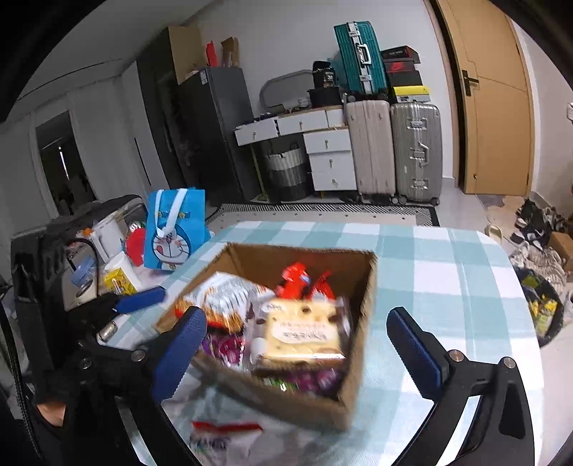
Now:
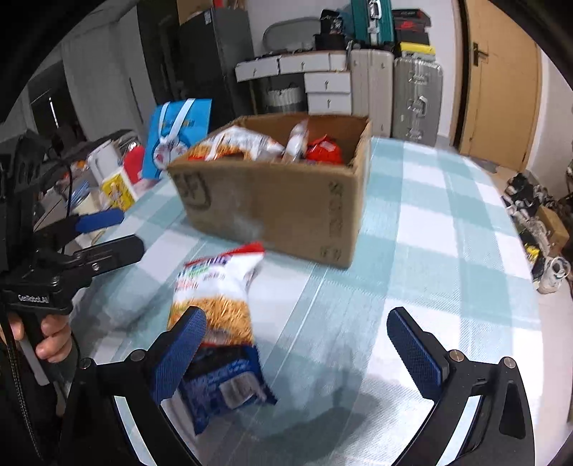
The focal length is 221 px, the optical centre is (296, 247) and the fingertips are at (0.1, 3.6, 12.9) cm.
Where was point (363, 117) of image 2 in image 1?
[368, 252]
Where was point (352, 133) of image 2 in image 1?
[357, 268]
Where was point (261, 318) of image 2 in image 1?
out of view
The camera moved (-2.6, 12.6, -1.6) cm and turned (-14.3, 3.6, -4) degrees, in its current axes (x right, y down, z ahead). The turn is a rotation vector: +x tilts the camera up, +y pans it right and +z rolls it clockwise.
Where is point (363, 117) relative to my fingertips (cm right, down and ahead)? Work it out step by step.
Same point in image 1: (368, 252)
Lens distortion: too large to triangulate
Depth ≈ 24.4 cm
Right of the camera ≈ 8.7 cm
Down from the camera ≈ -17.1 cm
From the fingertips = (right, down, depth) - fingertips = (8.7, -17.1, 24.4) - (0.1, 3.6, 12.9) = (8.6, -20.7, 11.5) cm
Between the fingers? no
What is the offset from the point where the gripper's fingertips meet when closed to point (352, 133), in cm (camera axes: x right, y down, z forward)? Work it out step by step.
Same point in image 1: (357, 268)
Lens distortion: too large to triangulate
Depth ≈ 26.7 cm
Right of the camera ≈ 7.6 cm
Down from the camera ≈ -15.7 cm
From the fingertips = (right, down, depth) - fingertips = (7.6, -15.7, 26.7) - (0.1, 3.6, 12.9) = (7.5, -19.3, 13.8) cm
Between the fingers? no
